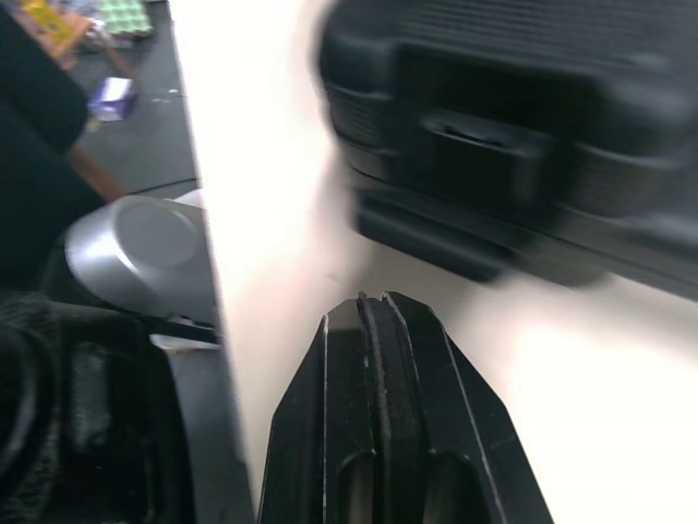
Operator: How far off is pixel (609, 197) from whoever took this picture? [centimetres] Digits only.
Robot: 6.4
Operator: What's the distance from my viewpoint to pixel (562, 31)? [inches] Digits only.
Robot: 2.3
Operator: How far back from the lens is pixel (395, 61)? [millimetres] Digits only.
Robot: 68
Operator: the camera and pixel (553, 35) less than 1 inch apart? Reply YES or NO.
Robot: NO.
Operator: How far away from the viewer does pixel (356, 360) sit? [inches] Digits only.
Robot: 2.6
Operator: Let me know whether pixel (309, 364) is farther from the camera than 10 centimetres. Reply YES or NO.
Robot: NO.
